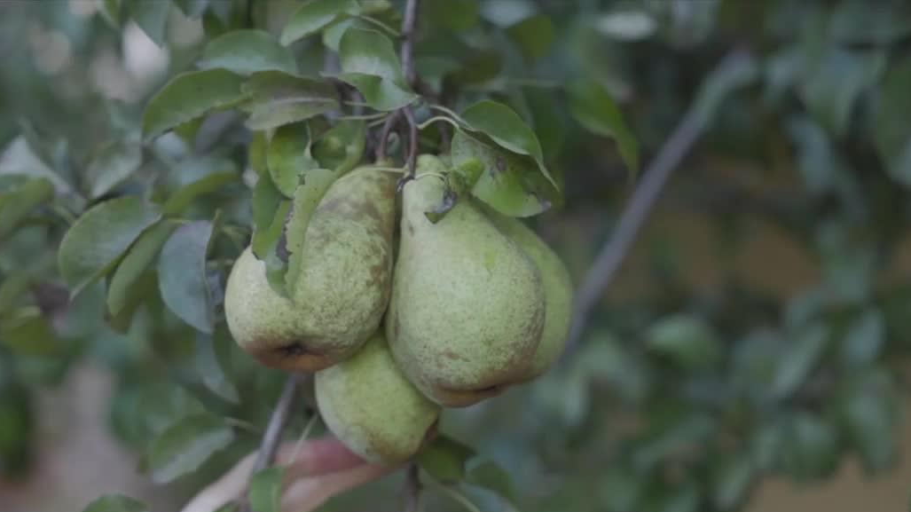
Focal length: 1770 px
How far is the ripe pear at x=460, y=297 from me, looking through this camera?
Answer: That's 70.8 cm.
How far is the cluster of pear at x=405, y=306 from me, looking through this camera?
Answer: That's 72.4 cm.
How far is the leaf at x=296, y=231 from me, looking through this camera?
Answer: That's 70.2 cm.
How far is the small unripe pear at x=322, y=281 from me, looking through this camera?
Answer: That's 71.5 cm.
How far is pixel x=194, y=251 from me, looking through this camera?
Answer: That's 78.4 cm.
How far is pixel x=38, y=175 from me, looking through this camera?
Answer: That's 90.3 cm.
